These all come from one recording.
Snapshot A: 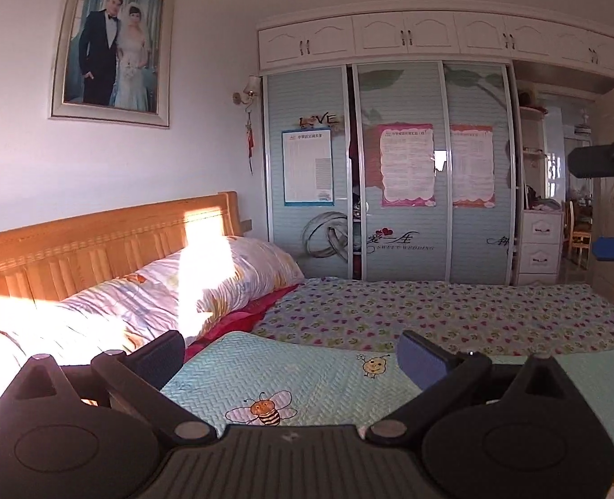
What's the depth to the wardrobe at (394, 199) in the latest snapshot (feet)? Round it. 8 ft.
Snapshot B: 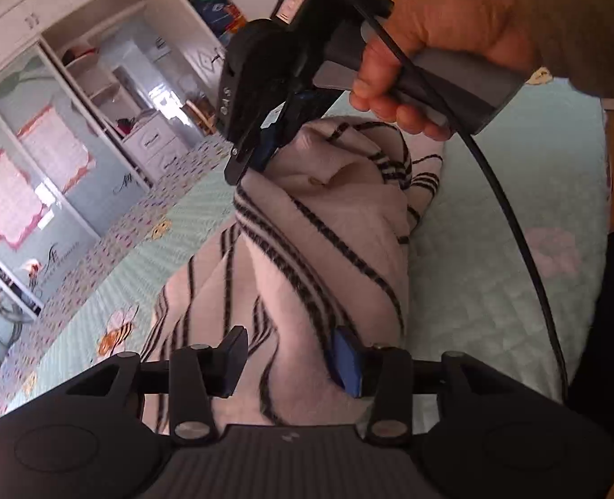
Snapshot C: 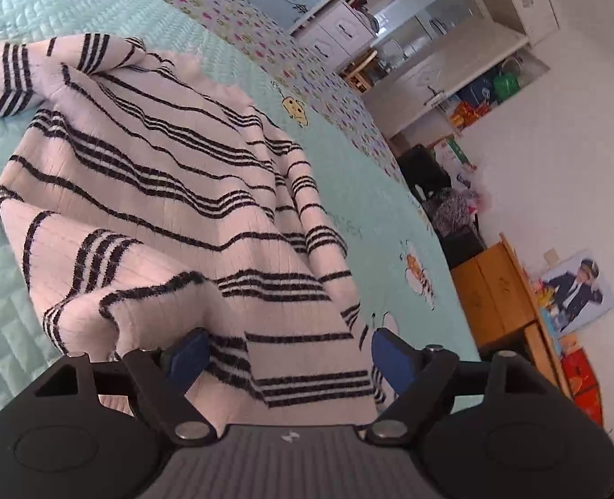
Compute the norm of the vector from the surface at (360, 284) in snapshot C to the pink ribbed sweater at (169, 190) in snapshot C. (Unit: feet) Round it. 1 ft.
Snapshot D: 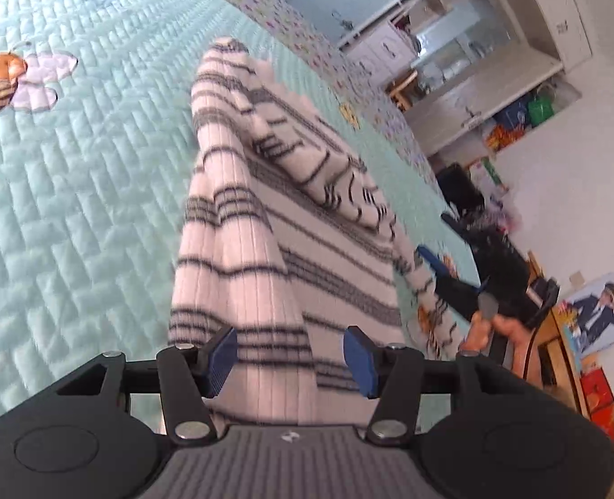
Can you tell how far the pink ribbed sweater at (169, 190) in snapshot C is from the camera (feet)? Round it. 1 ft.
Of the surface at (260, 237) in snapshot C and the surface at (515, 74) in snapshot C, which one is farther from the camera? The surface at (515, 74) in snapshot C.
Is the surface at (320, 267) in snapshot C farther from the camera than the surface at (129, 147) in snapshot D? Yes.
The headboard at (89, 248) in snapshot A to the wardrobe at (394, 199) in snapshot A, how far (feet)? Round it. 7 ft.
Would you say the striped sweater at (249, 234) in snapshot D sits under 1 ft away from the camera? Yes.
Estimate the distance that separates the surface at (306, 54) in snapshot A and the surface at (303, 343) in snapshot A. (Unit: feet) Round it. 8 ft.
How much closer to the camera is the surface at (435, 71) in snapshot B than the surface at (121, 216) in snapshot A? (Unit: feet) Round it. 3 ft.
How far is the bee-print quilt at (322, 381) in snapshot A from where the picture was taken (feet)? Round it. 3 ft.
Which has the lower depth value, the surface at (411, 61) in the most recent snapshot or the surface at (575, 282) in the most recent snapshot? The surface at (575, 282) in the most recent snapshot.
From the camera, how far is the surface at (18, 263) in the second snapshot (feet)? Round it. 6 ft.
